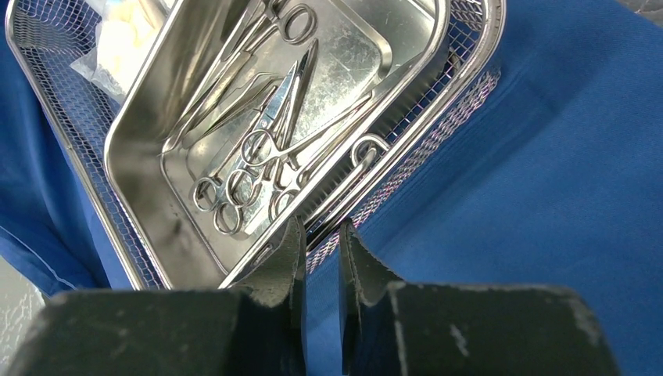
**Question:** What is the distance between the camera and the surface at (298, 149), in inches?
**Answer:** 8.6 in.

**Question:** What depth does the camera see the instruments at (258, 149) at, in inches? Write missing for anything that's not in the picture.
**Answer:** The instruments at (258, 149) sits about 9.2 in away.

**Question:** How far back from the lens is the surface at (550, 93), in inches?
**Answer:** Looks like 6.3 in.

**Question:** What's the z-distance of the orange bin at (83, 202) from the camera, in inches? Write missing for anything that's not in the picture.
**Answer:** missing

